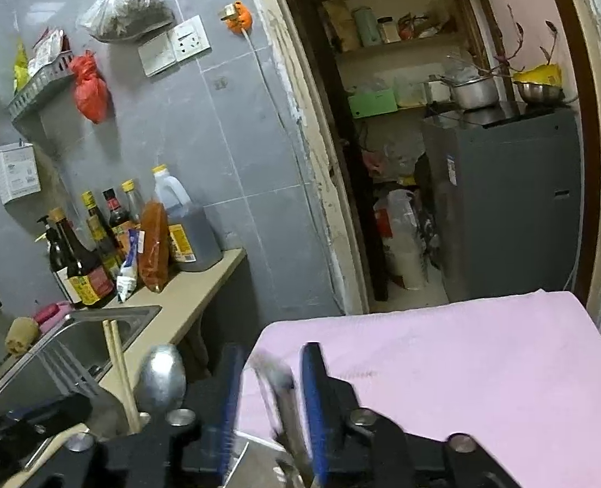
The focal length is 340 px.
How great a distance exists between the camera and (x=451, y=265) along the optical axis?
136.8 centimetres

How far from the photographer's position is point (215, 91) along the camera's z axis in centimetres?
64.1

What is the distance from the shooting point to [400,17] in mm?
1529

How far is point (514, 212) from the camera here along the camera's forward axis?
3.072 feet

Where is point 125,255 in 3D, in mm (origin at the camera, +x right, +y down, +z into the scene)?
(-456, 25, 793)

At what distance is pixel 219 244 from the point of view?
2.634ft

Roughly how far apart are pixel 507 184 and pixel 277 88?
765 mm

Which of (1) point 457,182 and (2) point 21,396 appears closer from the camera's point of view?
(2) point 21,396

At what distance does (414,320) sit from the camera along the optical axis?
1.300 ft

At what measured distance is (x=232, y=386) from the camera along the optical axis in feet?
0.300

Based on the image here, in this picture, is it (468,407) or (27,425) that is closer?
(27,425)

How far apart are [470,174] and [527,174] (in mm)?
213

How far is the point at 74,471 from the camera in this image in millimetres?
48

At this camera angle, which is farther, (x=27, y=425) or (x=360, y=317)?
(x=360, y=317)

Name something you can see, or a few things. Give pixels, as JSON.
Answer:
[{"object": "blurred metal utensil", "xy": [283, 408]}]

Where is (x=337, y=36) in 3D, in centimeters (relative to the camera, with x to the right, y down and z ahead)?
(22.9, -115.3, 159.4)

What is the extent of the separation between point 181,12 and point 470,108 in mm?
1072

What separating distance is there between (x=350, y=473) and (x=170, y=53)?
77.4cm
